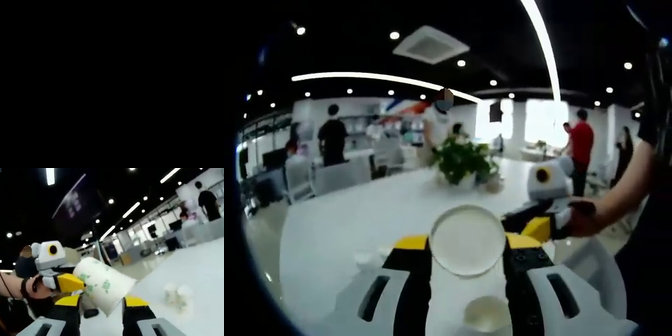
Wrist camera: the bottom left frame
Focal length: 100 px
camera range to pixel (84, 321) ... 0.46 meters
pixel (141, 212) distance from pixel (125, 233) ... 1.61 meters
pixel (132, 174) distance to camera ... 2.46 meters
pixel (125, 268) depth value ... 5.26 meters
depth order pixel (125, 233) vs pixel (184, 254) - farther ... Pixel (125, 233)
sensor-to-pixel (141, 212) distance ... 5.68 meters
